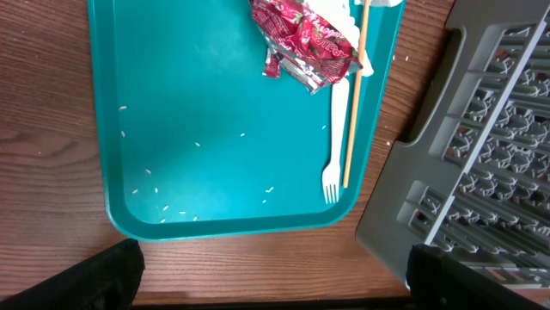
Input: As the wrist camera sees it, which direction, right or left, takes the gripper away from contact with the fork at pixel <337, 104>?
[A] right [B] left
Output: B
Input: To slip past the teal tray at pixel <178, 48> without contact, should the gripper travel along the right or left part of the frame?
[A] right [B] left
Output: A
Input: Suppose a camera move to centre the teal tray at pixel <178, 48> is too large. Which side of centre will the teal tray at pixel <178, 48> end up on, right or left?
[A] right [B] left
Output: A
